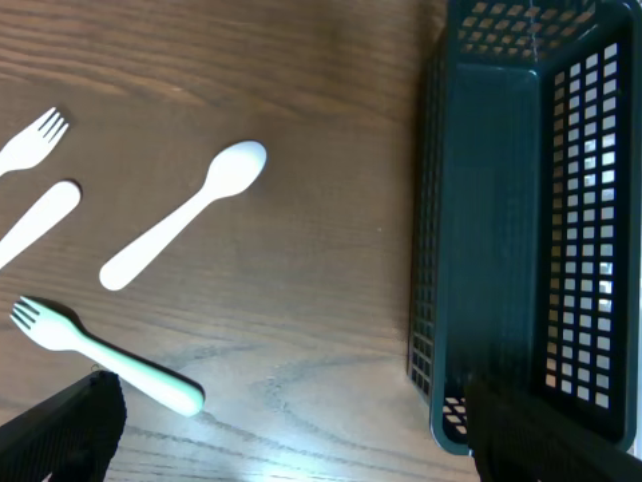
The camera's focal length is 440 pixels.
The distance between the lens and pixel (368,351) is 13.6 inches.
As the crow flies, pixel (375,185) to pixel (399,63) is 4.0 inches.
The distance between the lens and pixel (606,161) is 12.1 inches.
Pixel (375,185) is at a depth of 13.8 inches.
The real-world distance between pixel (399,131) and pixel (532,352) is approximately 8.1 inches.
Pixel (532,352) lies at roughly 14.1 inches from the camera.
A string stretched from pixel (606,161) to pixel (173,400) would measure 13.8 inches.
